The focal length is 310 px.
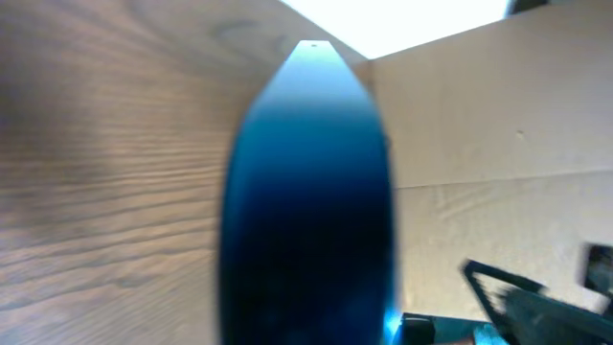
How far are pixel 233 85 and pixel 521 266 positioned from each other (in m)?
0.88

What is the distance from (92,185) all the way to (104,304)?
90mm

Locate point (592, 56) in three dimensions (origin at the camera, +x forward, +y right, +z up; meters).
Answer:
(0.695, 0.640, 0.264)

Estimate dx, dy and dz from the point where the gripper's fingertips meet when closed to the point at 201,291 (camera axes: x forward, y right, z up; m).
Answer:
(0.216, -0.107, -0.086)

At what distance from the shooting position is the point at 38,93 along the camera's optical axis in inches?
8.32

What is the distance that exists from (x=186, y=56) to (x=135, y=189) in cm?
15.4

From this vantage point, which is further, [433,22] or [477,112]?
[477,112]

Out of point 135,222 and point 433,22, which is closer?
point 135,222

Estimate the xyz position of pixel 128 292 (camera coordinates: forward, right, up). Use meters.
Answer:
(0.249, -0.145, -0.097)

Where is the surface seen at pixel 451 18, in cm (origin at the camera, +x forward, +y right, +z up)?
(72.9, 33.8, 36.5)

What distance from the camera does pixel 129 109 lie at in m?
0.27

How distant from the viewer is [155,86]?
0.961ft

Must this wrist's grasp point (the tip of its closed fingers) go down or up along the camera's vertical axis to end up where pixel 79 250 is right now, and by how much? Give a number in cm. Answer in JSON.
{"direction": "down", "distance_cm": 2.2}

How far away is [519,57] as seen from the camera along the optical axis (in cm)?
76.5

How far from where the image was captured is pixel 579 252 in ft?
2.49

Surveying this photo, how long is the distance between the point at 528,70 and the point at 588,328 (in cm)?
75.2

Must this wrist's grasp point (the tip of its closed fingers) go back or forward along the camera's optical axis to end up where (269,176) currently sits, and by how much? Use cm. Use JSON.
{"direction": "back", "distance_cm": 4.7}

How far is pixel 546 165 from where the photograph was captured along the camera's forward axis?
2.523 ft

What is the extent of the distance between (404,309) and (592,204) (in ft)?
1.91

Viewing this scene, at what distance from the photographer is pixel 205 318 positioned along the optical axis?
1.023 feet

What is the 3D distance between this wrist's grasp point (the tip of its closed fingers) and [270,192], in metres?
0.06

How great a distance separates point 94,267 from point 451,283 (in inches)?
37.24

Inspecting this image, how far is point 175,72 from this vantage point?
315 mm

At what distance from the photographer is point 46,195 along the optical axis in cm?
20.9

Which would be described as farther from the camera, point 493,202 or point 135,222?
point 493,202

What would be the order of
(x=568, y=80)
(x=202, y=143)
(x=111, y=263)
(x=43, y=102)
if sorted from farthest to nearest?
(x=568, y=80), (x=202, y=143), (x=111, y=263), (x=43, y=102)

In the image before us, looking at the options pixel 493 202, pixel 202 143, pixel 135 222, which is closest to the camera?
pixel 135 222
